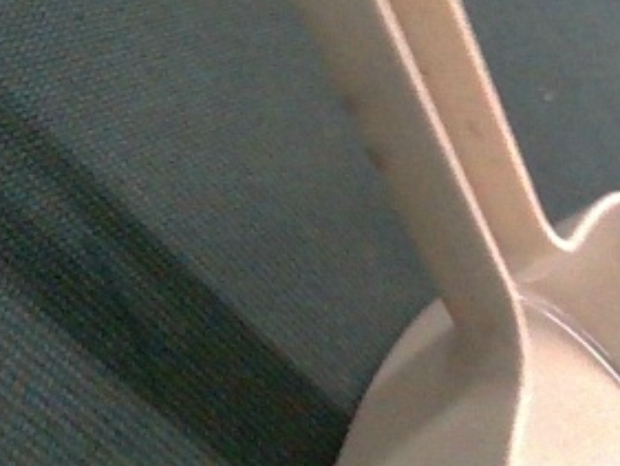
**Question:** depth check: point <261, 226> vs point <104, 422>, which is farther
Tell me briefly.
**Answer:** Point <261, 226> is deeper.

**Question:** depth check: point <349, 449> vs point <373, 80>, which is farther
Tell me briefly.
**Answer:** Point <349, 449> is deeper.

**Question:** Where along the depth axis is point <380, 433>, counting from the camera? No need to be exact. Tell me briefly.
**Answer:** Depth: 20 cm.

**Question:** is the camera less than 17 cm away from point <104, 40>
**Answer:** No

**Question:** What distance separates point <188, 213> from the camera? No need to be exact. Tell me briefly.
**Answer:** Somewhere near 21 cm.

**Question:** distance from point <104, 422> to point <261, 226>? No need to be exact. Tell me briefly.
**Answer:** Straight line: 7 cm.

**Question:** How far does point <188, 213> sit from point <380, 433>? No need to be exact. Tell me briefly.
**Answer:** Straight line: 7 cm.

